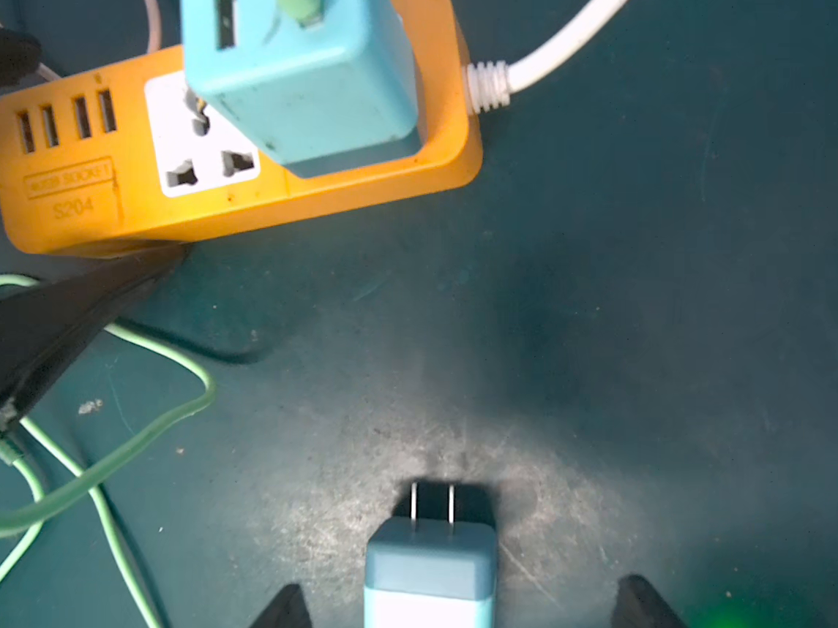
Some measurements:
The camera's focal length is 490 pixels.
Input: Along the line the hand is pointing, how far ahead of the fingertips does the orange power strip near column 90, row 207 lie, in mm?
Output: Around 95mm
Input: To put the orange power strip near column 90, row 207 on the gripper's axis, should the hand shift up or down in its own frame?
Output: Up
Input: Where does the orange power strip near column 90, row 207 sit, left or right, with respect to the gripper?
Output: Left
